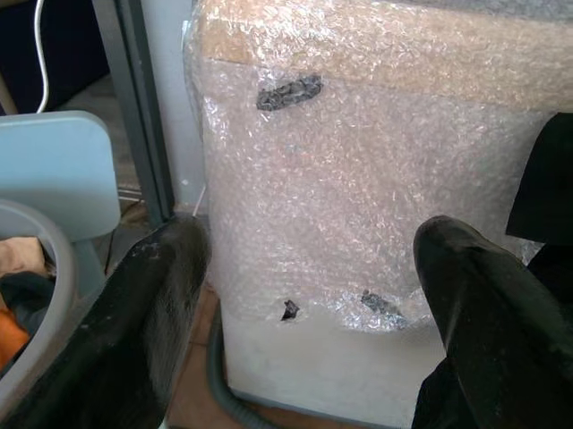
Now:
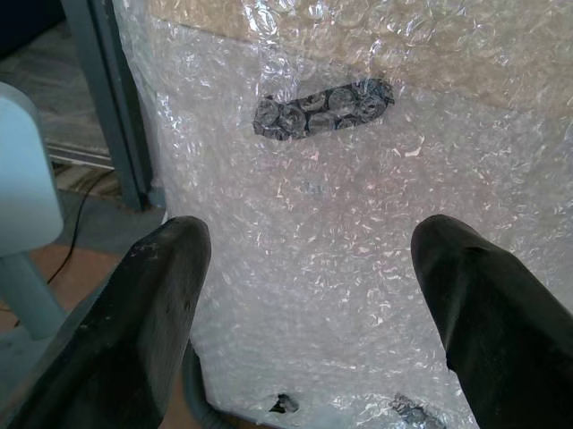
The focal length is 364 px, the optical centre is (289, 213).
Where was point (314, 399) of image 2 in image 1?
[308, 306]
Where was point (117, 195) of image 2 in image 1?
[144, 222]
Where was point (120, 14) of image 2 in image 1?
[185, 57]
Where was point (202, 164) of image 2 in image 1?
[229, 132]
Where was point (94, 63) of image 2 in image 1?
[130, 109]
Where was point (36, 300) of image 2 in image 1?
[96, 282]
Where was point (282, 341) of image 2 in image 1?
[282, 257]
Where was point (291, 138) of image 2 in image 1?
[275, 109]
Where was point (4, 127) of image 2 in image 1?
[91, 141]
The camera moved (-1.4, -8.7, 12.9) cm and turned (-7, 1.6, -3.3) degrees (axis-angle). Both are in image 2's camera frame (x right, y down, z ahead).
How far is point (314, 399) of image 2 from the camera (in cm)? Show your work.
In image 1: (308, 306)
Lens distortion: small
Corrected for the turn = (308, 306) rotated by (7, -1.6, 3.3) degrees = (293, 260)
Parallax in y = 260 − 399 = -139 px
Pixels from centre = 260 − 213 = 47 px
Depth = (focal length × move down − pixels from centre × move ahead) / parallax = (364 × (-8.7) − 47 × 12.9) / (-139) = (-3166.8 − 606.3) / (-139) = -3773.1 / (-139) = 27.1 cm
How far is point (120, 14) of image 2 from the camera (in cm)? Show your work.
In image 1: (185, 57)
Lens distortion: small
Corrected for the turn = (185, 57) rotated by (7, -1.6, 3.3) degrees = (178, -7)
Parallax in x = 178 − 120 = 58 px
Pixels from centre = 178 − 289 = -111 px
Depth = (focal length × move right − pixels from centre × move ahead) / parallax = (364 × (-1.4) − (-111) × 12.9) / 58 = (-509.6 − (-1431.9)) / 58 = 922.3 / 58 = 15.9 cm
